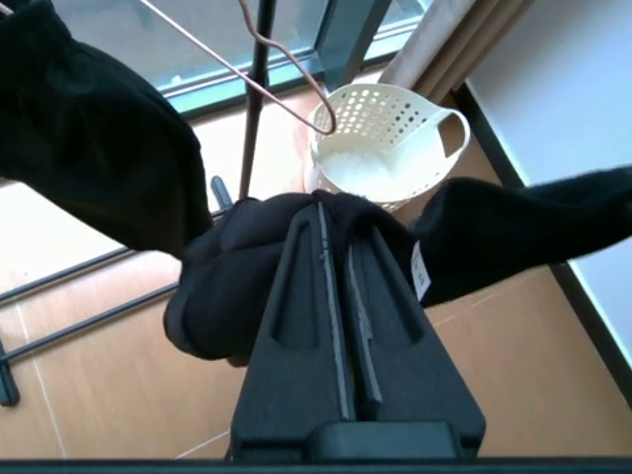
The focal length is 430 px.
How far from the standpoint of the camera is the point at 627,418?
1.516m

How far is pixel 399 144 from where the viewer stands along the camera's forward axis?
1.511 m

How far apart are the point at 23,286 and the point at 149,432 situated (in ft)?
1.880

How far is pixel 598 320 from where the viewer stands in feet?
4.950

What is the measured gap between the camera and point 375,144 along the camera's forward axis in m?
1.575

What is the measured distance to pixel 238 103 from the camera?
5.108 feet

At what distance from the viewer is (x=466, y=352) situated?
1463 mm

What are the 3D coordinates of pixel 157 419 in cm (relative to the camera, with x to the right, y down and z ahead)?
(-46.3, 53.2, 122.3)

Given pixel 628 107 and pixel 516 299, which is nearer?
pixel 628 107

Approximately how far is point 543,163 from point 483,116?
1.024 ft

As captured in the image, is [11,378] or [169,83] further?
[169,83]

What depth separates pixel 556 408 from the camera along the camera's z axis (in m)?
1.471

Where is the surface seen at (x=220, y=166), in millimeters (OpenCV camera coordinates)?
(-334, -247, 1481)

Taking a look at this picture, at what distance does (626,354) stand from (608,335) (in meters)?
0.078

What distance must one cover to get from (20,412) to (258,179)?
3.272 ft

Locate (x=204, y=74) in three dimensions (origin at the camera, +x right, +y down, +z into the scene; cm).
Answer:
(-39.7, -58.1, 150.7)

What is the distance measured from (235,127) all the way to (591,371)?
154.2 cm

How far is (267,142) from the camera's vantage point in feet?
5.077

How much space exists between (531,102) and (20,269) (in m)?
1.753

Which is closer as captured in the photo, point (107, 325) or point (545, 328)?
point (107, 325)

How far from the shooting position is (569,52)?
1319mm
